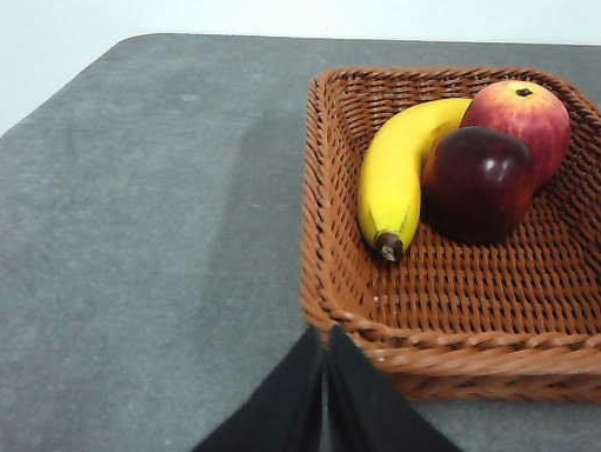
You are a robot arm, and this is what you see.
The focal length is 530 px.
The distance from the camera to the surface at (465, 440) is 224 mm.
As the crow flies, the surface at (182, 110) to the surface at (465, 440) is 392 mm.
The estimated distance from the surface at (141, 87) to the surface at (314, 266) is 410 mm.
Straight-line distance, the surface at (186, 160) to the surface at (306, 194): 188 mm.
